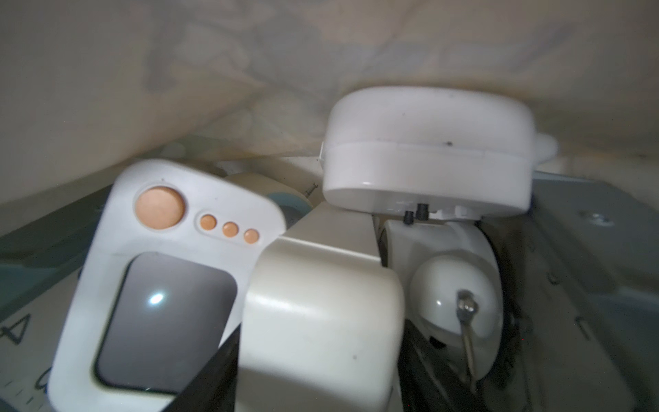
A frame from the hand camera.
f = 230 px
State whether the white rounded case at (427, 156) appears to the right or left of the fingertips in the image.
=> right
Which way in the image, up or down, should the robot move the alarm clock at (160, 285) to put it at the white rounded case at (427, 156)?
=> up
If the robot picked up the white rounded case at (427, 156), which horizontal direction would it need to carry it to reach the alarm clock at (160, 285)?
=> left
